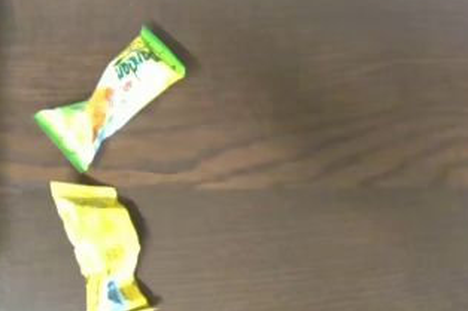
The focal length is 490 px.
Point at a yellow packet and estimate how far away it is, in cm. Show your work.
Location: (97, 219)
Edge pixels: (76, 255), (138, 238)
Span in the image = √((138 − 76)² + (255 − 238)²) = 64 px
True span ≈ 4.7 cm
Depth = focal length × true span / span in the image = 490 × 4.7 / 64 = 36.0 cm
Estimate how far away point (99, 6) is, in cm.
42.5
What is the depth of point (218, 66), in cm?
42.6
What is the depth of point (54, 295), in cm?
37.1
